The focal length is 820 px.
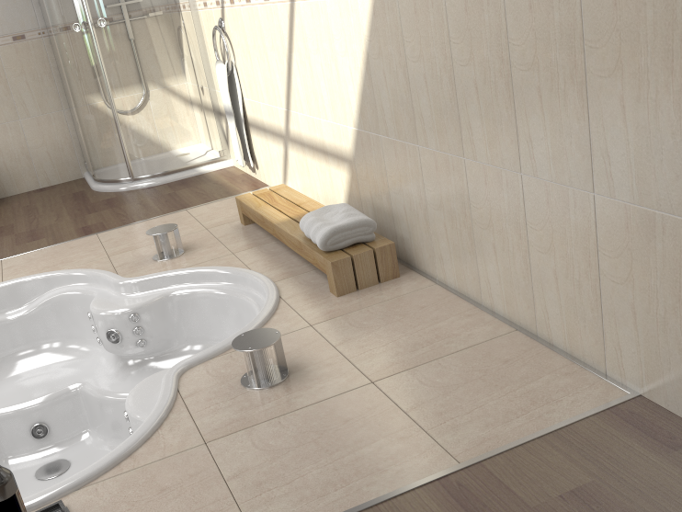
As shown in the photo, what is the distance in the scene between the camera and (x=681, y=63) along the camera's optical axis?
162 centimetres

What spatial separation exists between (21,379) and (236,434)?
196 cm

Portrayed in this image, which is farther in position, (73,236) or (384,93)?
(73,236)

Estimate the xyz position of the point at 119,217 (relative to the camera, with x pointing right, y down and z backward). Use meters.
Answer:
(-1.27, -0.22, -4.65)

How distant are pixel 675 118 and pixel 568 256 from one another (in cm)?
57

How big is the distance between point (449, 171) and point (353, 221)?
1.66ft

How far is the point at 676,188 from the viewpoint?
67.9 inches

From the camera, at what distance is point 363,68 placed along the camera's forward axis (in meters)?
3.03

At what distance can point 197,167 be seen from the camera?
5359 millimetres

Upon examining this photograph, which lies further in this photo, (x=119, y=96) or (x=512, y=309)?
(x=119, y=96)

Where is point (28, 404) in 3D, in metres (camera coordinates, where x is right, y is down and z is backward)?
(-1.35, 0.64, -3.50)

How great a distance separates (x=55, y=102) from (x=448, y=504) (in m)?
4.85

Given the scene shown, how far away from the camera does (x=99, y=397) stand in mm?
3479

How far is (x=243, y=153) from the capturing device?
16.5 feet

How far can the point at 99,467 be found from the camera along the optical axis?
6.94 ft

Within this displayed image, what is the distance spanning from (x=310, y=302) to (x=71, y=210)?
263cm

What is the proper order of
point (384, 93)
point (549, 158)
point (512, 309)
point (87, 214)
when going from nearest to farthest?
point (549, 158) → point (512, 309) → point (384, 93) → point (87, 214)

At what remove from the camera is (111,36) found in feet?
16.3

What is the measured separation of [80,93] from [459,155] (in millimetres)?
3412

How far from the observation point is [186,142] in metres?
5.29

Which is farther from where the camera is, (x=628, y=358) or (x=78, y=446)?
(x=78, y=446)

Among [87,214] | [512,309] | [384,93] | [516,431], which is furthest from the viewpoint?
[87,214]

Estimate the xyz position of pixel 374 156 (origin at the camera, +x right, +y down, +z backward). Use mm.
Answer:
(130, -386, -3173)
